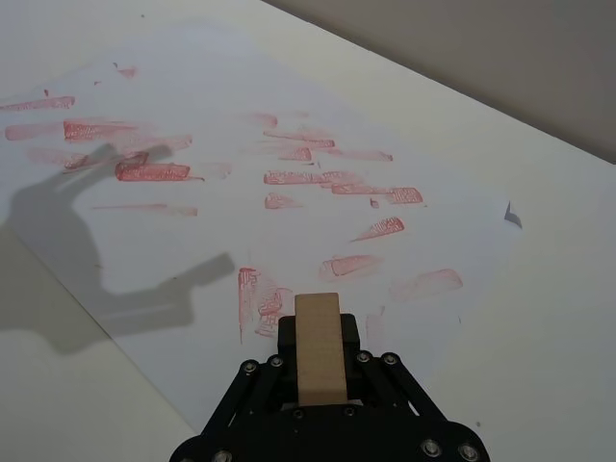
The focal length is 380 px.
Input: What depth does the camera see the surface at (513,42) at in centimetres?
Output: 26.8
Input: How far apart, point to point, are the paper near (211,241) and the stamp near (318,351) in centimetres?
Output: 9.0
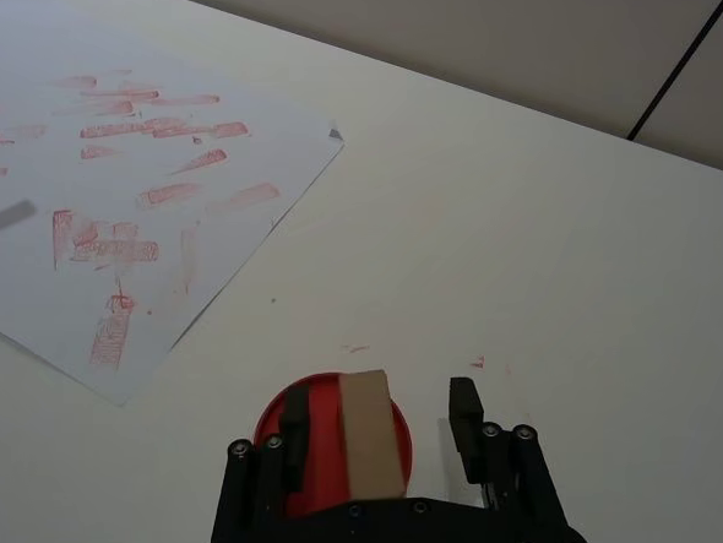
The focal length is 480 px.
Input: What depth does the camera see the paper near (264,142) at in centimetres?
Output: 31.0
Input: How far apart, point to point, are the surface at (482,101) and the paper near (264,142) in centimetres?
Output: 16.6
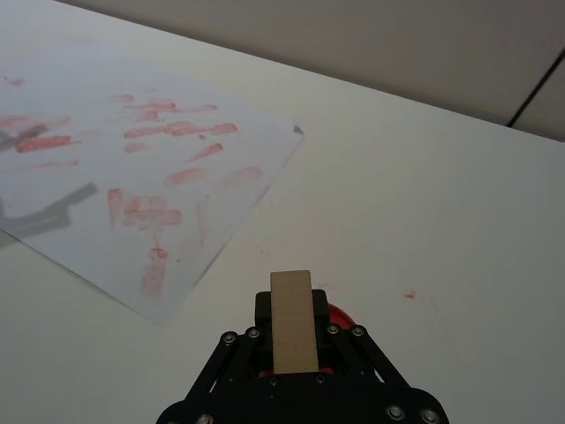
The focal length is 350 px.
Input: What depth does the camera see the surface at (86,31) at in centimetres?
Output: 39.9
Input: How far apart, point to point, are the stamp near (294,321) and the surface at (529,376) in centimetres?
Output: 16.8
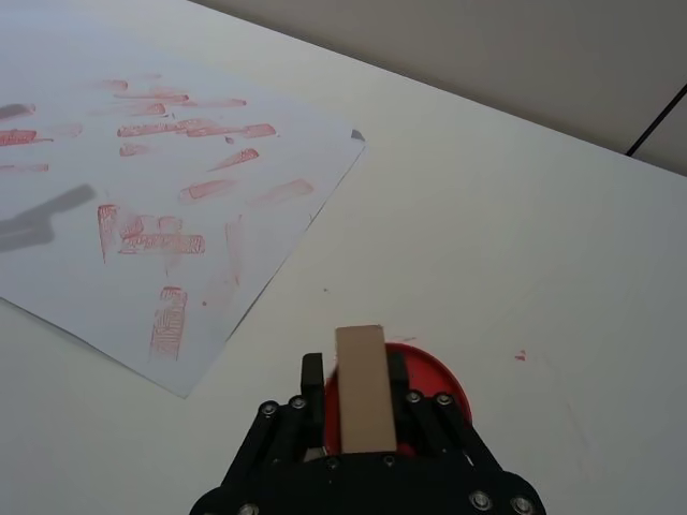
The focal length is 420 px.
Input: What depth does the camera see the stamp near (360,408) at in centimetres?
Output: 14.3
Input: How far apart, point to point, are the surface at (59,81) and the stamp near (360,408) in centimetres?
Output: 29.9
